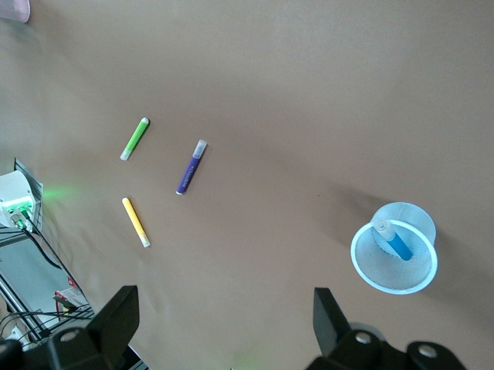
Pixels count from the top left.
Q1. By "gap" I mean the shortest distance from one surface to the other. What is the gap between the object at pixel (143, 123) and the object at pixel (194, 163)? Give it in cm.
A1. 13.5 cm

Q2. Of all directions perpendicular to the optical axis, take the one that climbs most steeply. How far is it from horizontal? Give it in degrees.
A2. 36 degrees

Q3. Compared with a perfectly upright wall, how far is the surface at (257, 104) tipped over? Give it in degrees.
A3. 90 degrees

